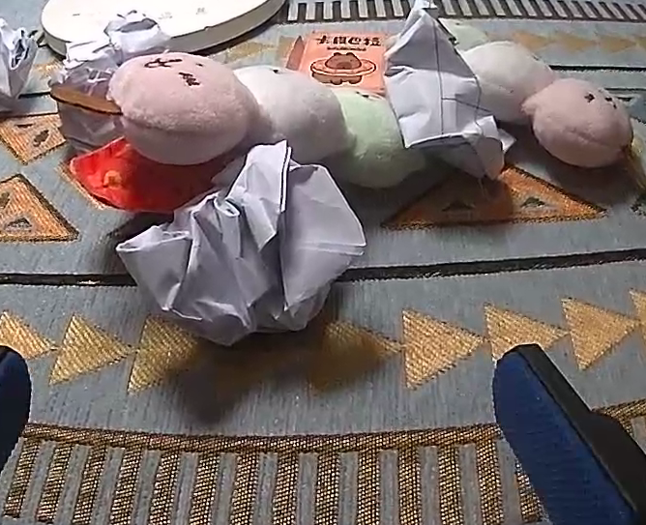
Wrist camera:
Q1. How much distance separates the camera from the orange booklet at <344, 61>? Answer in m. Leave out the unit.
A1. 0.245

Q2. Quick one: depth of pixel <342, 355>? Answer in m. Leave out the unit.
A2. 0.171

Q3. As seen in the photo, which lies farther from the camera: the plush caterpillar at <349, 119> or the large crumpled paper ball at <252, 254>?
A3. plush caterpillar

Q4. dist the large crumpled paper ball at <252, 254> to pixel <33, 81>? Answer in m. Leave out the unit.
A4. 0.214

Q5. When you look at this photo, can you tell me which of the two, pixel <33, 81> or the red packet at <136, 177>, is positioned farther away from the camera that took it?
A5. pixel <33, 81>

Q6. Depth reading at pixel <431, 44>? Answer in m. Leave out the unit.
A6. 0.187

